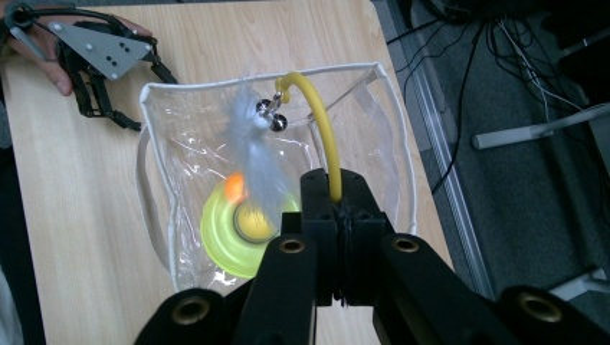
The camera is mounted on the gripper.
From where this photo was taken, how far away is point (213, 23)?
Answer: Looking through the camera, point (213, 23) is about 0.50 meters away.
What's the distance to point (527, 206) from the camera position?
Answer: Looking through the camera, point (527, 206) is about 1.44 meters away.
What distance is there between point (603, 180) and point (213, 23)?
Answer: A straight line from point (603, 180) to point (213, 23) would be 2.04 meters long.
